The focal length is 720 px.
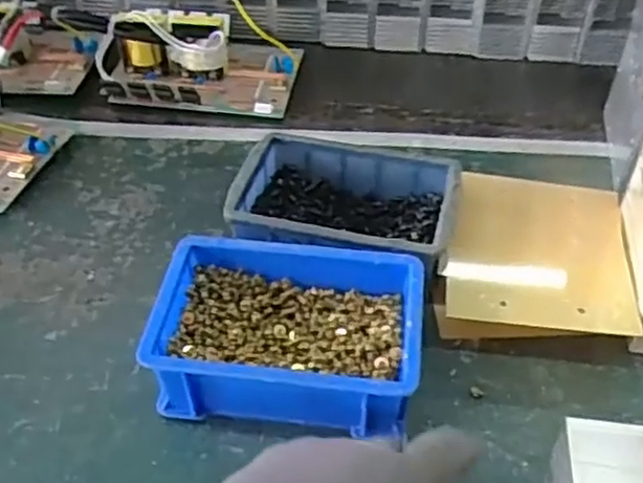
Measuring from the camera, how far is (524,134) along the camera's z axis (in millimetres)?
606

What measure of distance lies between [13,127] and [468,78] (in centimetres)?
40.1

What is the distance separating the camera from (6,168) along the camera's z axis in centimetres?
56.1

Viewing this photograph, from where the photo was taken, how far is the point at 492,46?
0.690 meters

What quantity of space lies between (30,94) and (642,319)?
0.526 metres

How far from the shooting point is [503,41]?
68.5cm

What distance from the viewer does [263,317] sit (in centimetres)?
43.4

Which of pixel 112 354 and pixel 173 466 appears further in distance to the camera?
pixel 112 354

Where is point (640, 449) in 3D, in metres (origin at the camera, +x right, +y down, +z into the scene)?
(0.131, 0.086, 0.296)

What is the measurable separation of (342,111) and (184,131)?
5.44 inches

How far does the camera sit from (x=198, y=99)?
628 mm

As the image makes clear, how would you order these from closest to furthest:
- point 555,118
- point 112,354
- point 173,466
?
point 173,466
point 112,354
point 555,118

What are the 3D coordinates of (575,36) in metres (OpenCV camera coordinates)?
(0.235, -0.190, 0.669)

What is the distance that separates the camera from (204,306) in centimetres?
42.7

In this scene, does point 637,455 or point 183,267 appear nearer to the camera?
point 637,455

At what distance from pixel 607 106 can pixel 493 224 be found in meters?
0.206

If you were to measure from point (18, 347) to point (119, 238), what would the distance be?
0.353ft

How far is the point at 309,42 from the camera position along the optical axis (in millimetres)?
720

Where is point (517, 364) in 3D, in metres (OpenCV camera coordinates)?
(0.119, 0.074, 0.437)

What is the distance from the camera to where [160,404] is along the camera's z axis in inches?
16.19

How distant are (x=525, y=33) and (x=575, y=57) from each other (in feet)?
0.175

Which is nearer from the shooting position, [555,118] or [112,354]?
[112,354]

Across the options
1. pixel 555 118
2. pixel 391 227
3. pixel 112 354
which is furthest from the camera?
pixel 555 118
